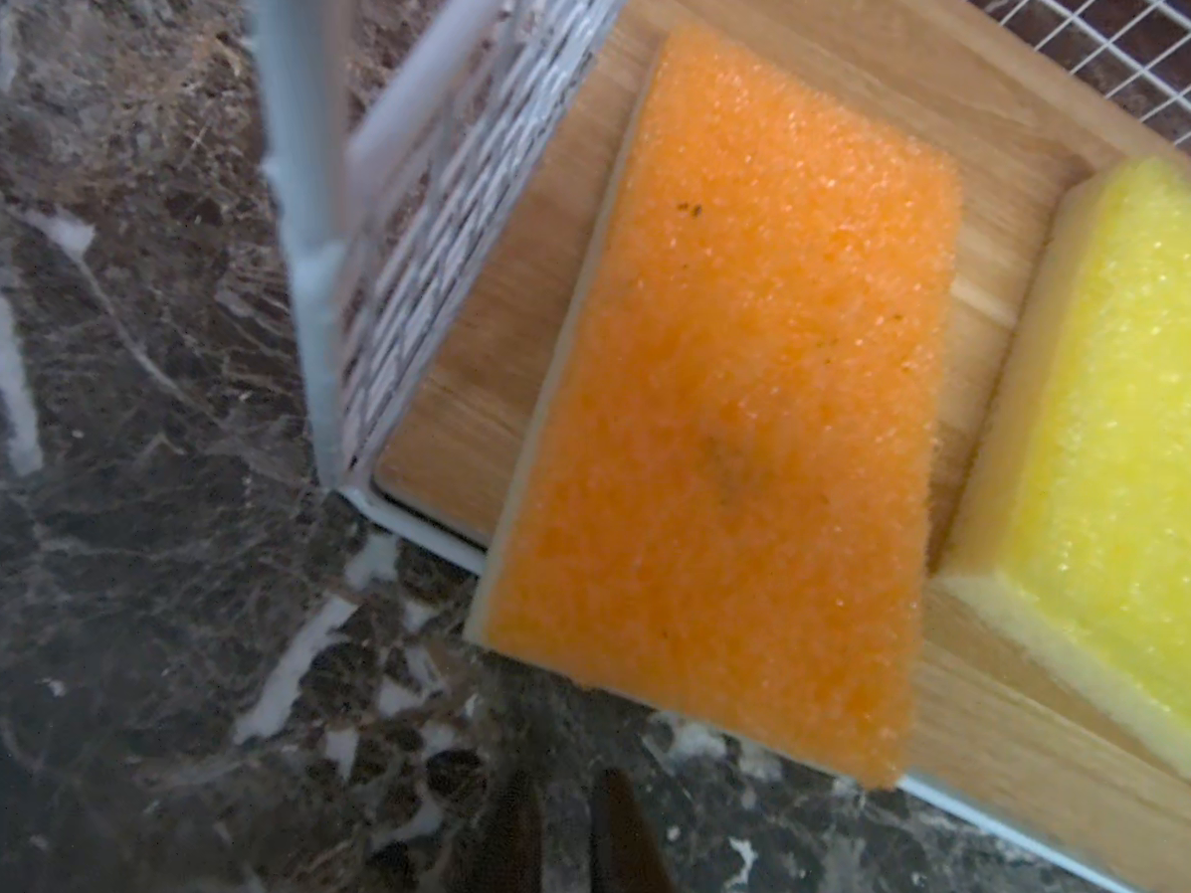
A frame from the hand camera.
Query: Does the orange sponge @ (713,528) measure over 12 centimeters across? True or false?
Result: False.
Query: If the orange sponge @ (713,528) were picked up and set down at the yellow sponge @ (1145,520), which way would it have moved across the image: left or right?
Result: Right.
